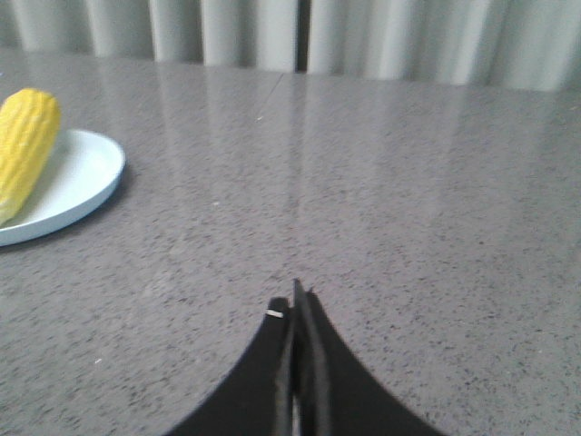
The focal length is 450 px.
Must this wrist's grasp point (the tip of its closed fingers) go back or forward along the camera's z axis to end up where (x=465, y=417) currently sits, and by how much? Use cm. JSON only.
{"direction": "forward", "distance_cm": 11.3}

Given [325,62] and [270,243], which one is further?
[325,62]

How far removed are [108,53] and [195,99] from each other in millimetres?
267

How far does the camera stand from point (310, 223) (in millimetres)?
372

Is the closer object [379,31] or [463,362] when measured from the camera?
[463,362]

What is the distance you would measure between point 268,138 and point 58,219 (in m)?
0.246

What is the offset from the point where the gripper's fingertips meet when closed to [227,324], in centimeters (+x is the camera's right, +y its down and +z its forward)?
(-4.0, 4.1, 16.1)

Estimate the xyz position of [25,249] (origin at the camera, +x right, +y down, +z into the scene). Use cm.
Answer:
(-19.5, 3.1, 33.5)

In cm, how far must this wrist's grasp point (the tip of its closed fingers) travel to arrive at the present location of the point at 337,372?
3.9

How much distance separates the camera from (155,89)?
64.4cm

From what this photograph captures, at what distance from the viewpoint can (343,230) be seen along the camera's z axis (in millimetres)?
365

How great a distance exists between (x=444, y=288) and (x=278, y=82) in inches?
18.42

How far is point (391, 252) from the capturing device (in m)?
0.342

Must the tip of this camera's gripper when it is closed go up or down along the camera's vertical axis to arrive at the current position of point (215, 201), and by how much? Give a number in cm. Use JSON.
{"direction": "up", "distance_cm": 3.8}

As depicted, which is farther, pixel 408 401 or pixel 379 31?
pixel 379 31

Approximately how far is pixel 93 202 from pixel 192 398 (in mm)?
198

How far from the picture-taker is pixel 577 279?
0.323 metres

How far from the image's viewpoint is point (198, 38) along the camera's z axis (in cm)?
76.6

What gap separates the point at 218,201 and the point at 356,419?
0.344 m

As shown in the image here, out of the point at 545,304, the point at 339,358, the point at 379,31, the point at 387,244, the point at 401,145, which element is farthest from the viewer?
the point at 379,31

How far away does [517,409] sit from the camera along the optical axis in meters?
0.235

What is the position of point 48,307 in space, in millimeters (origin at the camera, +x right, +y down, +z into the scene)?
(-152, 64, 287)

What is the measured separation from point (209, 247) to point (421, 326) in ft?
0.533

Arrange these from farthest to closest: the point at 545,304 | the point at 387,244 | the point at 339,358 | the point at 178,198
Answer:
1. the point at 178,198
2. the point at 387,244
3. the point at 545,304
4. the point at 339,358

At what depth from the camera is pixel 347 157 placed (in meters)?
0.479

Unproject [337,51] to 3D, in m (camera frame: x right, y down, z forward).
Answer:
(0.079, -0.249, 0.717)

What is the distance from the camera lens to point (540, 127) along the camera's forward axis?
0.562 meters
